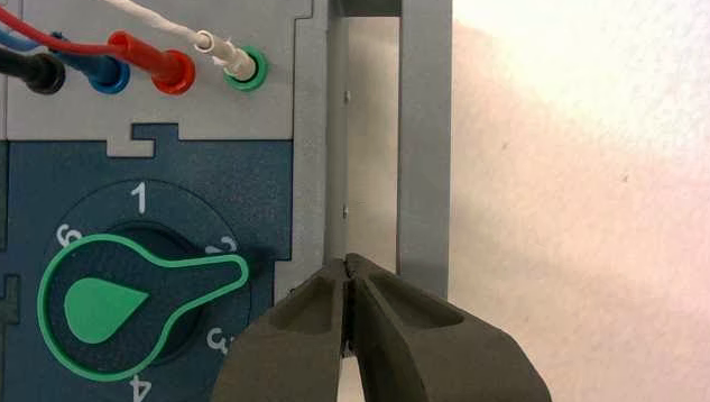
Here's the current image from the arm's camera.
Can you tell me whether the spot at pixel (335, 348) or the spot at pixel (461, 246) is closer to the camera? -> spot at pixel (335, 348)
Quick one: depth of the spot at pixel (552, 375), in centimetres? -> 22.6
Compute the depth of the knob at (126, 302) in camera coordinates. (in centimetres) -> 13.2
